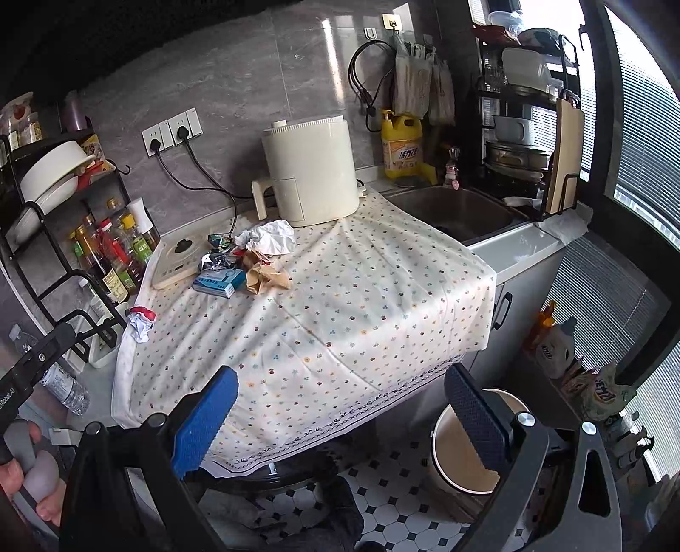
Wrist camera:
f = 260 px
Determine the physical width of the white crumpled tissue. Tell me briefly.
About 69 millimetres, judging by the image.

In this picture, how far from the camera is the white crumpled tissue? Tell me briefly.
Depth: 524 millimetres.

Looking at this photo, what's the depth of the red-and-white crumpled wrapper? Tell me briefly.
It's 401 millimetres away.

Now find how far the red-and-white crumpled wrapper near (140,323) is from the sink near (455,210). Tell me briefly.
approx 902 millimetres

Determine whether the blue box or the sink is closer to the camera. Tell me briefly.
The blue box, I think.

